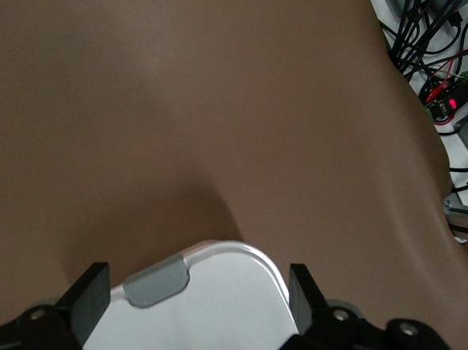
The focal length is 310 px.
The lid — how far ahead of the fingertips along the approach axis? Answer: 14.0 centimetres
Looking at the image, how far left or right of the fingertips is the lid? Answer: 0.9 centimetres to the right
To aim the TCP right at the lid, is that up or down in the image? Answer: down
